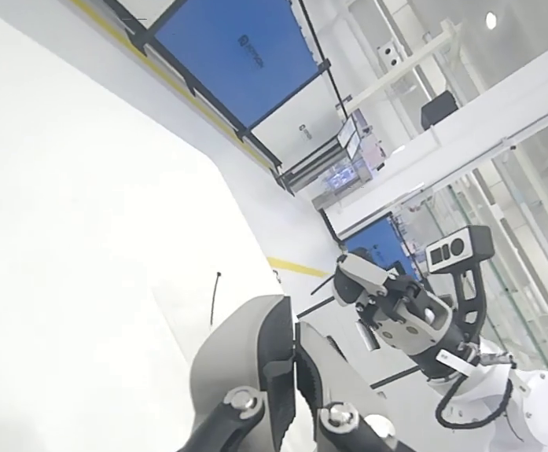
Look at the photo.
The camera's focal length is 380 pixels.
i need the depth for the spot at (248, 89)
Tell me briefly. The depth at the spot at (248, 89) is 3.0 m.
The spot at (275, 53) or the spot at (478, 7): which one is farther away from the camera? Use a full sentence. Measured from the camera, the farther of the spot at (275, 53) and the spot at (478, 7) is the spot at (478, 7).
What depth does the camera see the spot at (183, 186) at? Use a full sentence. Along the camera's viewing axis, the spot at (183, 186) is 0.6 m out.
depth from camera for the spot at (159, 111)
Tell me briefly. The depth at the spot at (159, 111) is 2.2 m.
